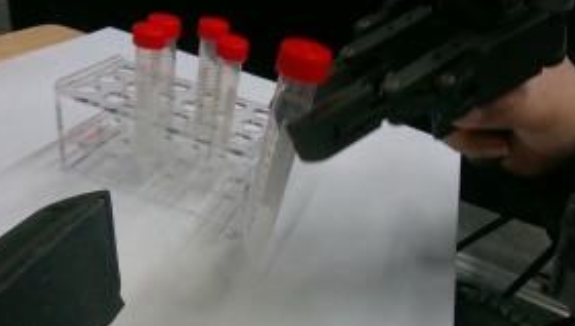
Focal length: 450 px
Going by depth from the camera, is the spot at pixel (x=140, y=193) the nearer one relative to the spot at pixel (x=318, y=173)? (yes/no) yes
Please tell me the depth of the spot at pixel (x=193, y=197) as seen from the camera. Somewhere near 35.0 centimetres.
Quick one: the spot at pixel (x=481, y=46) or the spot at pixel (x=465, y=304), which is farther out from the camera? The spot at pixel (x=465, y=304).
